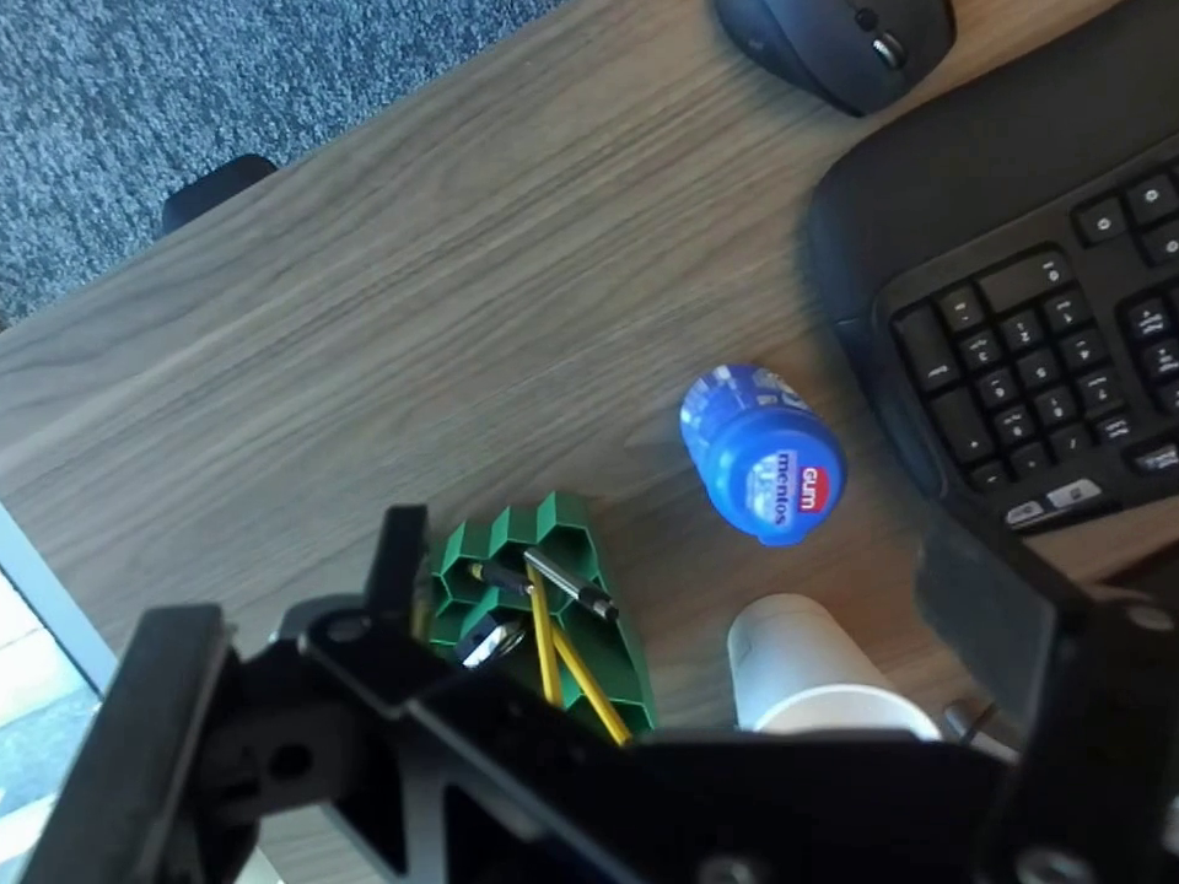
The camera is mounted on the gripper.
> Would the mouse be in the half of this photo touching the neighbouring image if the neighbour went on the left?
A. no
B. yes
A. no
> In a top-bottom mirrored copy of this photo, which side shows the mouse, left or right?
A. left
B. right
B. right
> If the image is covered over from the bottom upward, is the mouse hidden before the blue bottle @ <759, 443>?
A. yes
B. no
B. no
